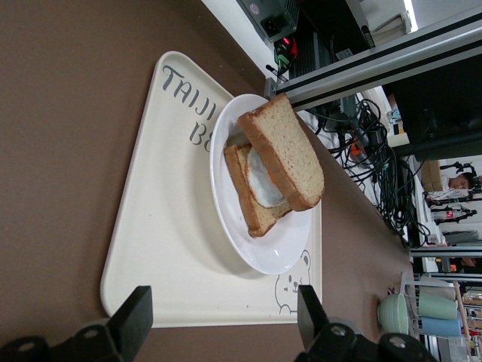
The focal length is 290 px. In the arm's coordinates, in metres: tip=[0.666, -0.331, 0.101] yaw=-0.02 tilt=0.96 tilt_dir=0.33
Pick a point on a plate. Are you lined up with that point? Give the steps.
Plate: at (273, 253)
Where the gripper would land if lowered straight down: (123, 281)
Offset right in the image ~ 0.200 m
Offset up in the image ~ 0.015 m
Image right, in the arm's axes = (cos(yaw), sin(yaw)) = (cos(-0.02), sin(-0.02)) = (1.000, -0.020)
Image up, in the arm's axes = (-sin(yaw), cos(yaw)) = (0.020, 1.000)
Move = offset right * image right + offset up * image up = 0.200 * (1.000, -0.020) + 0.015 * (0.020, 1.000) = (0.200, 0.011) m
Goal = tip + move = (0.666, -0.331) + (0.200, 0.011) = (0.866, -0.320) m
Length of the move = sqrt(0.200**2 + 0.011**2) = 0.200 m
Lined up (within 0.02 m)? 0.200 >= 0.02, so no
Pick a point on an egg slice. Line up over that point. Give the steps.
Egg slice: at (266, 194)
Where the gripper would land if lowered straight down: (123, 281)
Offset right in the image ~ 0.173 m
Offset up in the image ~ 0.087 m
Image right, in the arm's axes = (cos(yaw), sin(yaw)) = (cos(-0.02), sin(-0.02)) = (1.000, -0.020)
Image up, in the arm's axes = (-sin(yaw), cos(yaw)) = (0.020, 1.000)
Move = offset right * image right + offset up * image up = 0.173 * (1.000, -0.020) + 0.087 * (0.020, 1.000) = (0.175, 0.084) m
Goal = tip + move = (0.666, -0.331) + (0.175, 0.084) = (0.841, -0.247) m
Length of the move = sqrt(0.175**2 + 0.084**2) = 0.194 m
Lined up to begin with (within 0.02 m)? 0.194 >= 0.02, so no
